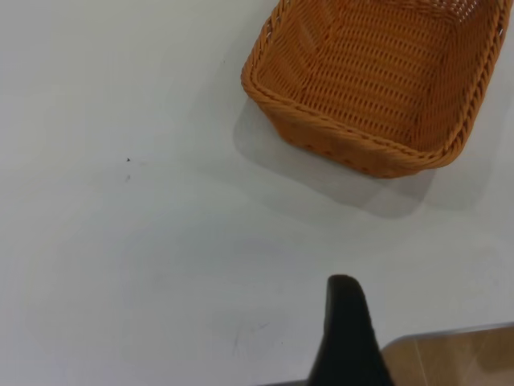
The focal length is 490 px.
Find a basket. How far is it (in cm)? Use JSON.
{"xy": [378, 80], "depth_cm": 52.9}
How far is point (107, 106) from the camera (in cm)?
53.1
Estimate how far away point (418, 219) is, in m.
0.472
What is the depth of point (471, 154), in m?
0.504
